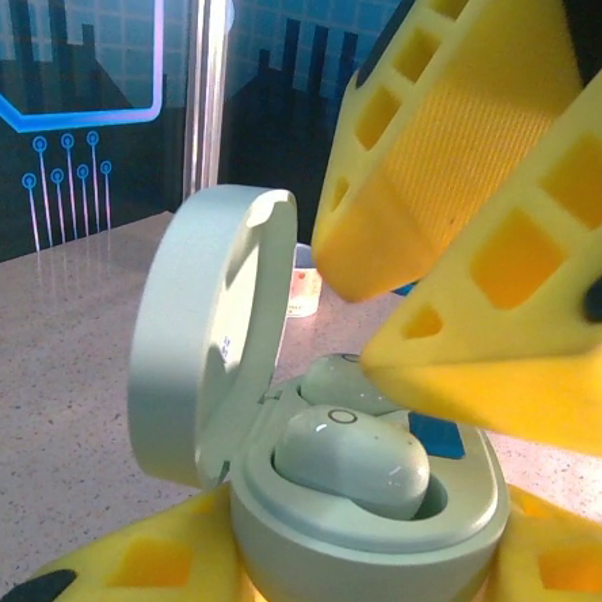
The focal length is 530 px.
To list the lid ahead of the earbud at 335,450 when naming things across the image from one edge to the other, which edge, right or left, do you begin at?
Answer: left
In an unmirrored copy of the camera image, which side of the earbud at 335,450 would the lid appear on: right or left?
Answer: left
